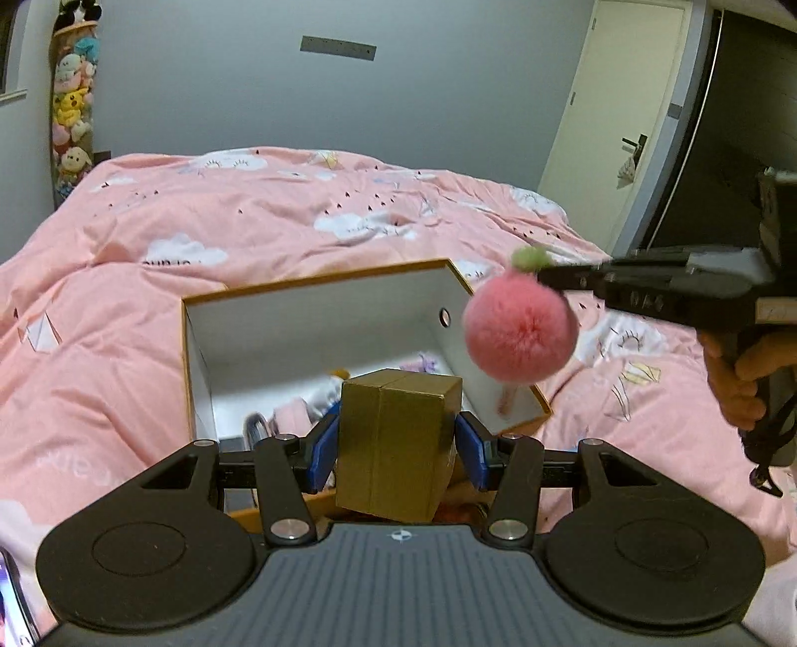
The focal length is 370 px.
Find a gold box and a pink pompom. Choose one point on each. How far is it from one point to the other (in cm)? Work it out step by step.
Gold box: pixel (397, 452), depth ~ 13.9 cm
Pink pompom: pixel (521, 326), depth ~ 20.6 cm
Gap in the image plane ~ 8.6 cm
Depth gap = 20.6 - 13.9 = 6.7 cm
Straight-line distance = sqrt(gap in the image plane**2 + depth gap**2) = sqrt(8.6**2 + 6.7**2) = 10.9 cm
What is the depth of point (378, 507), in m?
0.140
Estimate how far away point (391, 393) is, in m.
0.141
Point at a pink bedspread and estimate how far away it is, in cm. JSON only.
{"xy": [153, 230], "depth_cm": 48.2}
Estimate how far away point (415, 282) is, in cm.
43.1
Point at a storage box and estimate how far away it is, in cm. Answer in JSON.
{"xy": [261, 347], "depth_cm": 40.9}
